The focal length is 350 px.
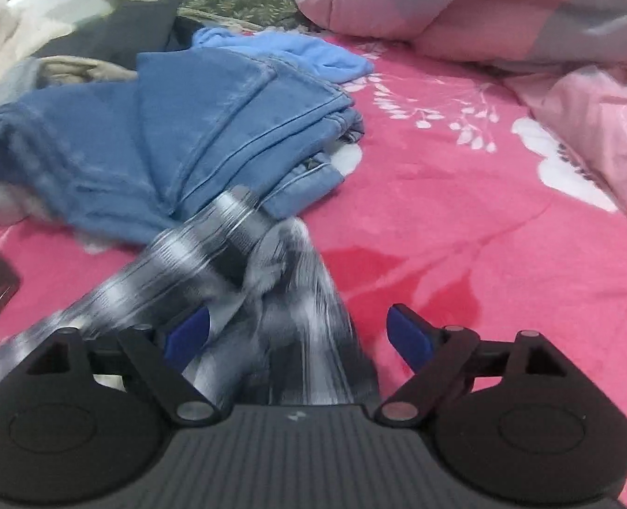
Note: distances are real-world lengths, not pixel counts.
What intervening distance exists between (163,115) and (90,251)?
0.134 meters

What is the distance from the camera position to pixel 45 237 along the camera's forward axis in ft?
0.804

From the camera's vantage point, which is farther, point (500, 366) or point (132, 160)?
point (132, 160)

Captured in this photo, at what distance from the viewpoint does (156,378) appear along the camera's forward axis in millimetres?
68

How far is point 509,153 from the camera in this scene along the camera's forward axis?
297mm

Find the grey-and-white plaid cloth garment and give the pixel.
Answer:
[244,277]

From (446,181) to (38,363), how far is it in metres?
0.289

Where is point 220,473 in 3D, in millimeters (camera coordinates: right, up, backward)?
(-14, -35, -45)

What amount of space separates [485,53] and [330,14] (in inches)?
9.08

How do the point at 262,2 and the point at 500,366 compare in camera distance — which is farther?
the point at 262,2

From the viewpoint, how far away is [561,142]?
0.950 ft

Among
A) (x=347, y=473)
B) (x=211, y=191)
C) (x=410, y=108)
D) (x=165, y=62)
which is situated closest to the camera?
(x=347, y=473)

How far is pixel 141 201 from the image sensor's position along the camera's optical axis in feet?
0.767

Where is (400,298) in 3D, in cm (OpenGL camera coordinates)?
(5.3, -2.7, -20.7)

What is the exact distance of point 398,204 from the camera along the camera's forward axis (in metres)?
0.256

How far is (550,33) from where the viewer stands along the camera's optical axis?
10.36 inches

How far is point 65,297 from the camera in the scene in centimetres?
20.7

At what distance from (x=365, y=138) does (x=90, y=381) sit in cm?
30.2
